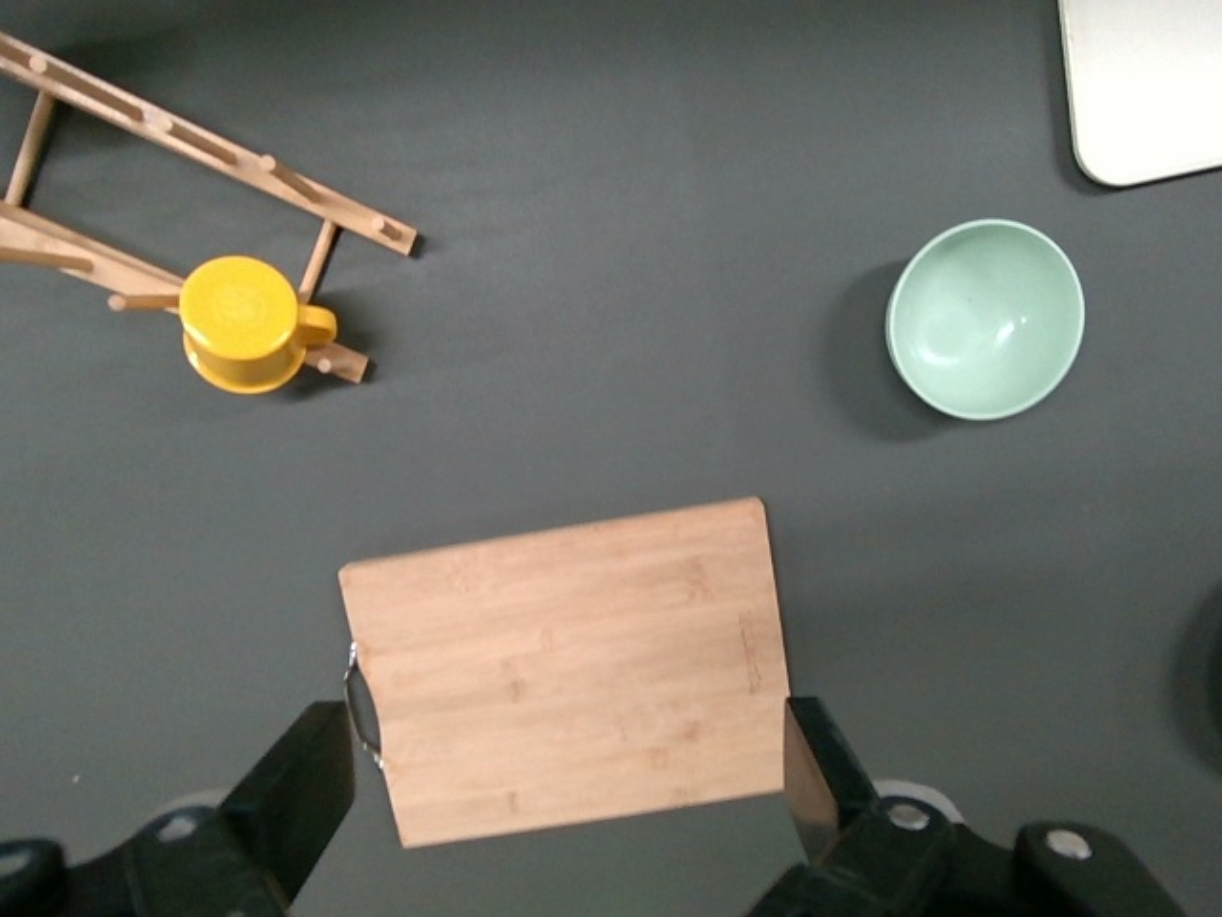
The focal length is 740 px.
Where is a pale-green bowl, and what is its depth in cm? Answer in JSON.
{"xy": [986, 321], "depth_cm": 54.4}
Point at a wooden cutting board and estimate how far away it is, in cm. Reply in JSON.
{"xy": [571, 661], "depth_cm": 57.9}
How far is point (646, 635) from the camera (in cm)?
57.4
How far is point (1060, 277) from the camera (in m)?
0.507
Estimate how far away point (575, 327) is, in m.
0.556
